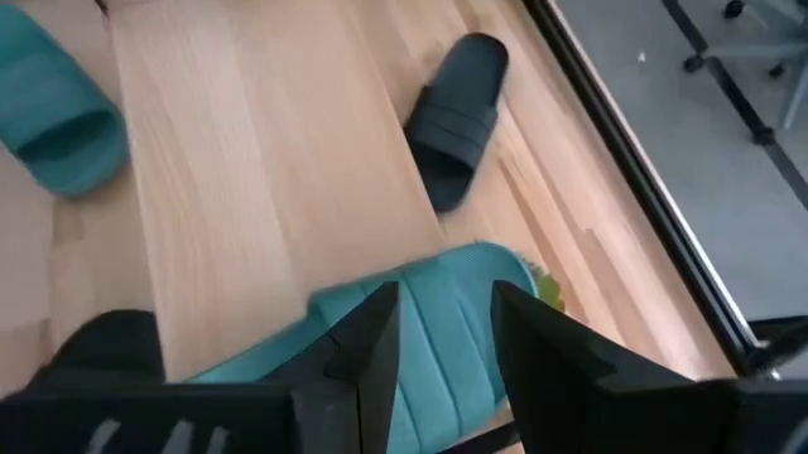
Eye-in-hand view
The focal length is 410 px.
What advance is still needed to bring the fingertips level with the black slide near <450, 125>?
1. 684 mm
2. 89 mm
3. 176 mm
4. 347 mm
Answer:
4.
